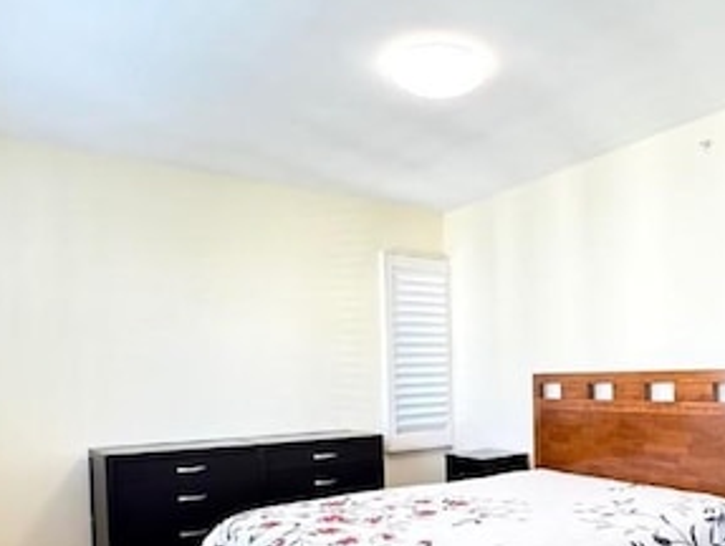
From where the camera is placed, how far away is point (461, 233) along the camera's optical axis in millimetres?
5863

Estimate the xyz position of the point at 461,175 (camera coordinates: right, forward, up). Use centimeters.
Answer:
(74, 503, 65)

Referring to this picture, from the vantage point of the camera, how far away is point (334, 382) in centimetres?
533

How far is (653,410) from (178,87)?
3.00 m

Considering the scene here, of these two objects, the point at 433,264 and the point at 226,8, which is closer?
the point at 226,8

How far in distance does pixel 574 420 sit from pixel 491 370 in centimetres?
117

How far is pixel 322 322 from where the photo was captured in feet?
17.6

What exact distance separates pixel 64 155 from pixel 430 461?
10.8 ft

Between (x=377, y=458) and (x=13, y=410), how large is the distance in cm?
216

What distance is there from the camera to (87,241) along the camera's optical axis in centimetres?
474

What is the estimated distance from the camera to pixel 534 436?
184 inches

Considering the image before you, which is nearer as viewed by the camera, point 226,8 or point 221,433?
point 226,8

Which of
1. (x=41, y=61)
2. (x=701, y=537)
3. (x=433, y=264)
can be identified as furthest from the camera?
(x=433, y=264)

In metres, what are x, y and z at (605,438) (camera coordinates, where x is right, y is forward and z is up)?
(1.52, 4.03, -1.03)

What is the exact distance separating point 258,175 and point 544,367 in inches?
93.4

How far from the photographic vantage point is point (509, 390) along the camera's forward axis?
5.18m

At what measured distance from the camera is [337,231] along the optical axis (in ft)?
18.2

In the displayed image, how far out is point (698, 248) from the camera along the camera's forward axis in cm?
375

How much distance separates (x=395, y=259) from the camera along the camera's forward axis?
5.71 m

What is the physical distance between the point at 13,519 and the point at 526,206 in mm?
3856

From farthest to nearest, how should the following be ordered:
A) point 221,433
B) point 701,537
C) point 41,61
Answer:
point 221,433 → point 41,61 → point 701,537

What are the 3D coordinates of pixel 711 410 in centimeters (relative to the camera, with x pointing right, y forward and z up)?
(188, 341, -73)

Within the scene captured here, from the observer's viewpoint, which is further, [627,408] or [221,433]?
[221,433]
